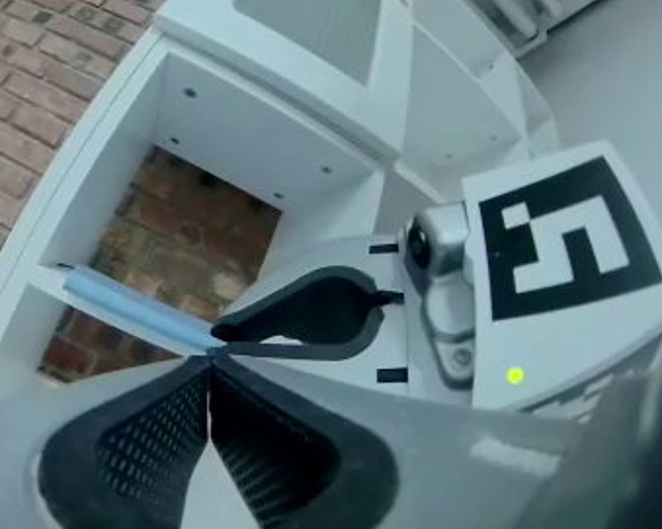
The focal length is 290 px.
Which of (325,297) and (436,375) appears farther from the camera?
(325,297)

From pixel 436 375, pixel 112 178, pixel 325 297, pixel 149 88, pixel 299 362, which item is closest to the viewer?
pixel 436 375

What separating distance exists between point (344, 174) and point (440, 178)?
54.3 centimetres

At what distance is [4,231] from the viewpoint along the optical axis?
0.289 metres

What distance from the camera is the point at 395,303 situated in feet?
0.477

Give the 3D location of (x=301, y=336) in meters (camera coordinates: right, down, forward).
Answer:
(-0.017, 0.047, 0.195)

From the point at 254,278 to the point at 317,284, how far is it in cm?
42.5

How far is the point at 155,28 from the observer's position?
19.0cm

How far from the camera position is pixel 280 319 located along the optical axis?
7.10 inches

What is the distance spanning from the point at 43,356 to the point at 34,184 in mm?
309

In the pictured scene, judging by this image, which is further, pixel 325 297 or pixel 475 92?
pixel 475 92

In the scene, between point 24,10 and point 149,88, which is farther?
point 24,10

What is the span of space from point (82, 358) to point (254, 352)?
44.4 cm

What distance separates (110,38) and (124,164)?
43.3cm

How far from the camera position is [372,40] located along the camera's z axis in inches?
13.63

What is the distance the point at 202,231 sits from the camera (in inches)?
19.90

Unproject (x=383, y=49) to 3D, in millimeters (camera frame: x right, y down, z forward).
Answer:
(90, -275, 348)

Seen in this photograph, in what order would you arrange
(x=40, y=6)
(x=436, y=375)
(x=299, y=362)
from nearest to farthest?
1. (x=436, y=375)
2. (x=299, y=362)
3. (x=40, y=6)

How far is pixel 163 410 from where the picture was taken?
72 millimetres

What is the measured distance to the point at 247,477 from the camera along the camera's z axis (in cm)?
9.3

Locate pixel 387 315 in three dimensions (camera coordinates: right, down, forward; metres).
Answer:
(0.026, 0.023, 0.141)

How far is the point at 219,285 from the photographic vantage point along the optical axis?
52.6 cm

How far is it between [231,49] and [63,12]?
0.575 m
